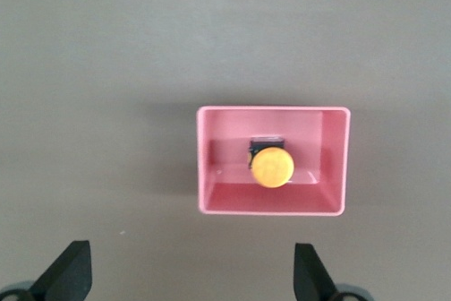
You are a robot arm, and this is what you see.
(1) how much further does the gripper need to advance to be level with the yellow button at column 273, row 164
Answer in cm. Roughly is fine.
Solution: 16 centimeters
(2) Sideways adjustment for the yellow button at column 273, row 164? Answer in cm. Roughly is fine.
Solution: 6 centimeters right
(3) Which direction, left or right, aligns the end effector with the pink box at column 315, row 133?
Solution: Right
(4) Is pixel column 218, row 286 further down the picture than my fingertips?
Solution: Yes
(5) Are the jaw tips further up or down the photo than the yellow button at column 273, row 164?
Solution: Down
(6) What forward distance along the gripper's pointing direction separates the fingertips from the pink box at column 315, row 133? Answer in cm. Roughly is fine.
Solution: 24 centimeters
